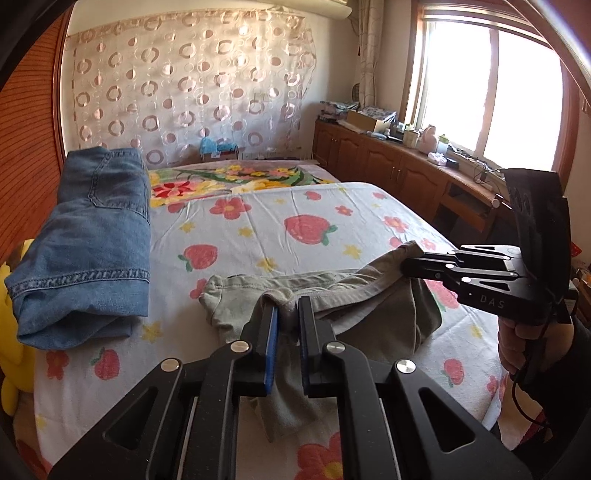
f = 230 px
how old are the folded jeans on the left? Can't tell from a photo.
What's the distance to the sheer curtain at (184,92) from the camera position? 1.35 meters
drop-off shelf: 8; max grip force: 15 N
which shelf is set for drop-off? Shelf 8
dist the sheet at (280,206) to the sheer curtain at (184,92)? 1.72 meters
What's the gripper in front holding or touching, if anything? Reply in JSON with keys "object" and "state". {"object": "grey-green garment", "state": "touching or gripping; full grasp not clear"}
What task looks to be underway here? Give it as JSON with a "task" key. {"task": "folding or arranging clothes on a bed"}
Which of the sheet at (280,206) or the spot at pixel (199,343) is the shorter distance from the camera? the spot at pixel (199,343)
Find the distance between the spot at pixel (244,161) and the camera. 1.34 meters
